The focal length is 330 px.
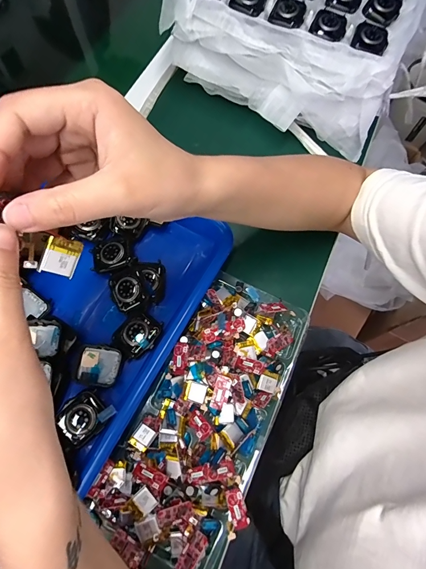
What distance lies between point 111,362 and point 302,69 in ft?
1.274

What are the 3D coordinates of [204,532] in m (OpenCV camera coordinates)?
(-0.007, 0.208, 0.276)

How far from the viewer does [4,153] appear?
0.508 ft

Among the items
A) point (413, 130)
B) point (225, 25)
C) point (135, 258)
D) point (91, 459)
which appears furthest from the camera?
point (413, 130)

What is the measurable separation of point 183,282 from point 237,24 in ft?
0.996

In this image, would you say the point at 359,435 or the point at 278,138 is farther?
the point at 278,138

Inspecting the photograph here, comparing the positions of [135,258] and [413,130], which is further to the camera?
[413,130]

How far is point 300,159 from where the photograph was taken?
0.951 ft

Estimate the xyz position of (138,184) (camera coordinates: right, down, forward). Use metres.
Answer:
(-0.039, -0.053, 0.173)

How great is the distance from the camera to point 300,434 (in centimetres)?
40.0

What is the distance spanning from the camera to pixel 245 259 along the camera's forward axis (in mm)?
386

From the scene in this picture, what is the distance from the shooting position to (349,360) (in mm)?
453

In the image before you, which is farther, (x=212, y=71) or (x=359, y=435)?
(x=212, y=71)

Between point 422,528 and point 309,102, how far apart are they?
1.338ft

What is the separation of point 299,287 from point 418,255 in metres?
0.131

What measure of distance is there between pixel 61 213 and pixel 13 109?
0.051 meters

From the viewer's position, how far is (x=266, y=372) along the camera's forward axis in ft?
1.072

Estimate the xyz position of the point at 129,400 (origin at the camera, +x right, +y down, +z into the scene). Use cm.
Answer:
(-7.8, 10.8, 30.7)

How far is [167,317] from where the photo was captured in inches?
13.12

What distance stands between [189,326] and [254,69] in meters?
0.326

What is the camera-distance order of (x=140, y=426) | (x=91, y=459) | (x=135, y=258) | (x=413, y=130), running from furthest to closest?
(x=413, y=130) → (x=135, y=258) → (x=140, y=426) → (x=91, y=459)

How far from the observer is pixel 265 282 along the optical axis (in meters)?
0.382

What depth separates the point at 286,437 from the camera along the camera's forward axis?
402mm
